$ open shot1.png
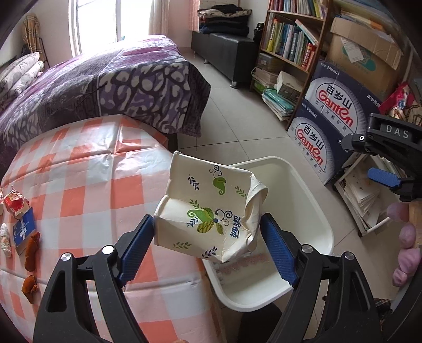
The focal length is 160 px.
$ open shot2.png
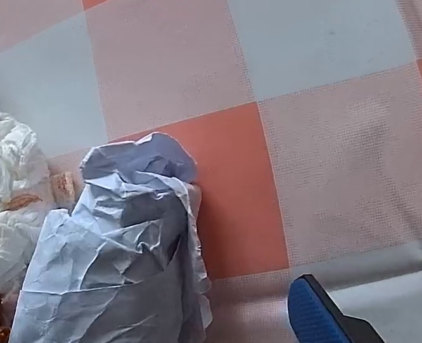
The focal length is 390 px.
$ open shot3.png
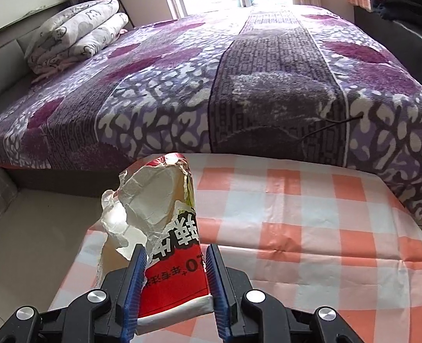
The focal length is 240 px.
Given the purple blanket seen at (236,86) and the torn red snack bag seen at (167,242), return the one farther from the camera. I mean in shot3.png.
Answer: The purple blanket.
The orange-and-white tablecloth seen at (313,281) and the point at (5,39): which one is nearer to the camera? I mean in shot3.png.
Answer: The orange-and-white tablecloth seen at (313,281).
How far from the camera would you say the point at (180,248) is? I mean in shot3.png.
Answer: Around 9.7 cm.
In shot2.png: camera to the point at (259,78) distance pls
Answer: Around 12.8 cm.
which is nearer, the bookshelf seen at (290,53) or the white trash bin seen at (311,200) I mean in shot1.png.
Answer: The white trash bin.
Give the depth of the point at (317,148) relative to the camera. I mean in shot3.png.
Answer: Around 40.9 cm.
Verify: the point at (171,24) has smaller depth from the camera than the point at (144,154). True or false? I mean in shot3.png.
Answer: False.
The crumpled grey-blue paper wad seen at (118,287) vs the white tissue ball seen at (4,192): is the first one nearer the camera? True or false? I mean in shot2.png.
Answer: True.
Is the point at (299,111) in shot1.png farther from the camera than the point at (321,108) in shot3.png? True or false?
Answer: True.
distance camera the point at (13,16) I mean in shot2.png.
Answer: Around 15.5 cm.
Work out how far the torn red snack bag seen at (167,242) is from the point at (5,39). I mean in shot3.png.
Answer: Around 196.1 cm.
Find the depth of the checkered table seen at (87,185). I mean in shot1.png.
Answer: Around 22.9 cm.
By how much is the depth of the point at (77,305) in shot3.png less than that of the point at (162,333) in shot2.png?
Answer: 4.5 cm.
